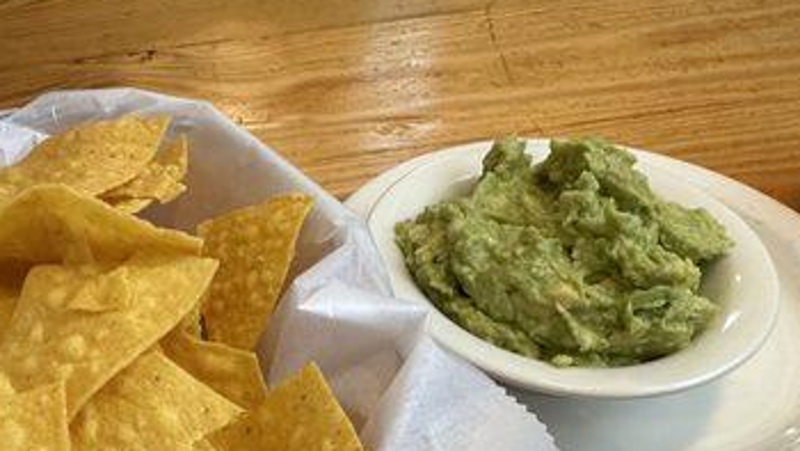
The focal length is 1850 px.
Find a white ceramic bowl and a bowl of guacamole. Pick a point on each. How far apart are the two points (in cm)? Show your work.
White ceramic bowl: pixel (648, 378), depth: about 52.0 cm
Bowl of guacamole: pixel (579, 266), depth: about 53.8 cm
Difference across the image: about 3.6 cm
Depth difference = 53.8 - 52.0 = 1.8 cm
Total distance = sqrt(difference across the image^2 + depth difference^2) = sqrt(3.6^2 + 1.8^2) = 4.0 cm
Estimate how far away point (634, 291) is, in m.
0.532
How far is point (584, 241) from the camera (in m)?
0.541
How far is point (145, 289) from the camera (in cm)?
49.2
